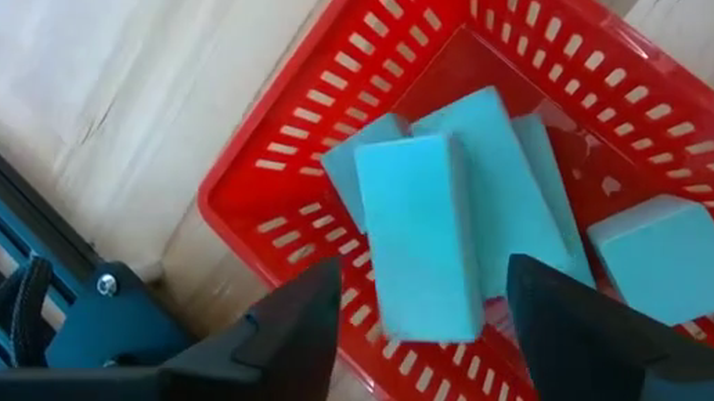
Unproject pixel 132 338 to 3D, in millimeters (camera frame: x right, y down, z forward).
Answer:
(-97, 60, 201)

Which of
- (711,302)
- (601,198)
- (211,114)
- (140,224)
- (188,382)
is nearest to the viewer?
(188,382)

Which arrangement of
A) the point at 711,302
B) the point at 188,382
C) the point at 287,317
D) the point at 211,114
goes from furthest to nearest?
the point at 211,114 > the point at 711,302 > the point at 287,317 > the point at 188,382

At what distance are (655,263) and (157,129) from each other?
20.9cm

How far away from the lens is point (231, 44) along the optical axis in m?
0.198

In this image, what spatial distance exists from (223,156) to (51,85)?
16.1cm

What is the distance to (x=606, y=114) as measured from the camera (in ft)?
0.436

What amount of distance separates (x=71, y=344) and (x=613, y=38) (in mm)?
239

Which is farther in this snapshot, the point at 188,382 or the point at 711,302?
the point at 711,302

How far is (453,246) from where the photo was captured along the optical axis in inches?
4.47

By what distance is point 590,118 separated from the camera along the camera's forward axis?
0.143 meters

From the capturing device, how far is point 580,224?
0.154 m

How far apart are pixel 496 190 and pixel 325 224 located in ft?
0.218

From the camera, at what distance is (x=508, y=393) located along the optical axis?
0.510 feet

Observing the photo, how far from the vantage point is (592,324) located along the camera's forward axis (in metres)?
0.068

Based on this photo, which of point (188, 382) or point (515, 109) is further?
point (515, 109)

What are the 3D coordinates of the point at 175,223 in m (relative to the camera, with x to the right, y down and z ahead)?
(-0.086, 0.011, 0.218)

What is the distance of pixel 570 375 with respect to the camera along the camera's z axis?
0.241ft

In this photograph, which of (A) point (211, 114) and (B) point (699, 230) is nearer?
(B) point (699, 230)

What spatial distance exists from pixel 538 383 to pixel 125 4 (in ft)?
0.764

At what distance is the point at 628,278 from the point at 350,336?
0.271ft

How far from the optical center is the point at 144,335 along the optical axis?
19.9cm

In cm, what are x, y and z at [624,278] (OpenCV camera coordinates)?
(7.7, 2.3, 12.4)
